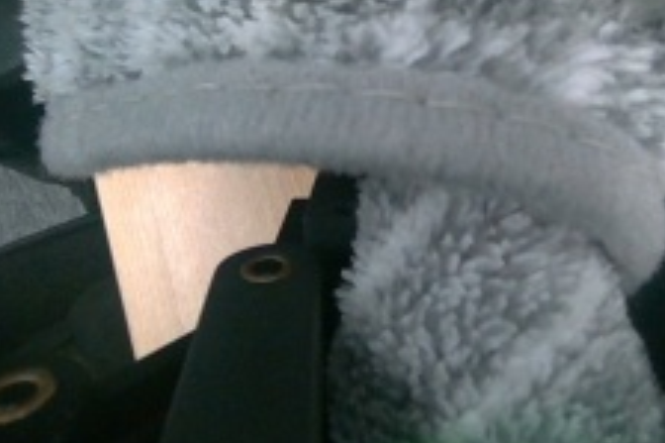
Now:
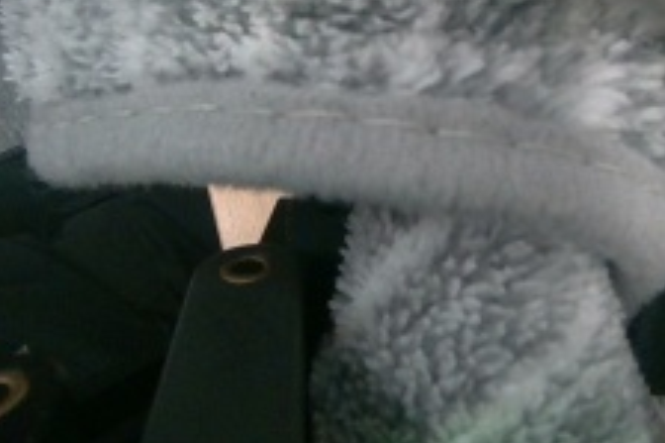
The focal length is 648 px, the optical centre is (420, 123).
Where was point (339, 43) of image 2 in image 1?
moved
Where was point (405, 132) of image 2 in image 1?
moved
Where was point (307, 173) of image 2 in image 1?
moved
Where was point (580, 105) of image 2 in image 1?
moved
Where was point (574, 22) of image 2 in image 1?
moved
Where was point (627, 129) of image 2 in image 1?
moved
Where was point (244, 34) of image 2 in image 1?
moved
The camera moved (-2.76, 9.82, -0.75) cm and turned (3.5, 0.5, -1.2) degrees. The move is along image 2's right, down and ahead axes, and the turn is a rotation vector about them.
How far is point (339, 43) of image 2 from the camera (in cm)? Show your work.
Match in image 1: it moved, so can't triangulate
Estimated depth ~ 6.7 cm
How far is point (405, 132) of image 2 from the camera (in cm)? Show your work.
Match in image 1: it moved, so can't triangulate
Estimated depth ~ 6.5 cm
